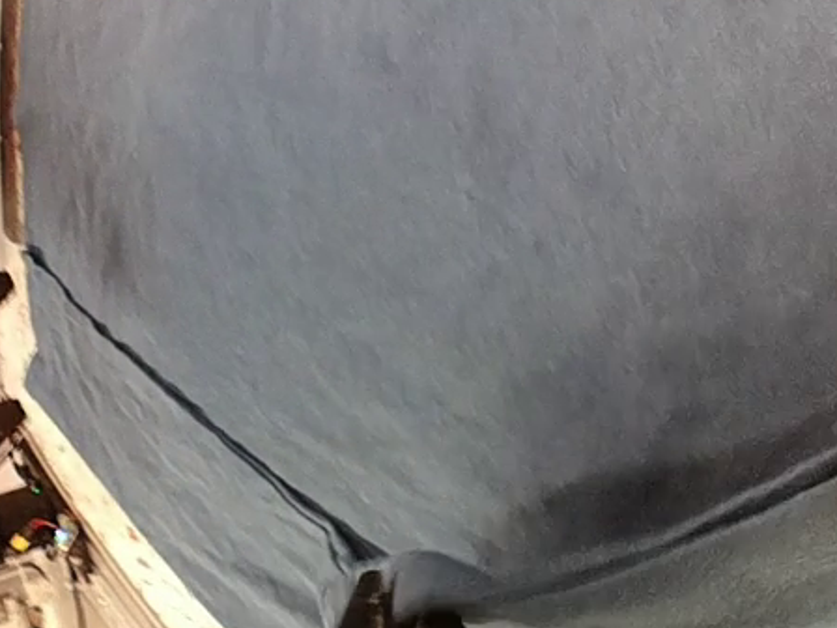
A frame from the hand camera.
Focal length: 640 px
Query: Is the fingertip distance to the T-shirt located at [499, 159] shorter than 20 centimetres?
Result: Yes.
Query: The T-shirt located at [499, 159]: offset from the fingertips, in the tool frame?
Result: Right: 2.4 centimetres, up: 4.8 centimetres, forward: 8.0 centimetres.
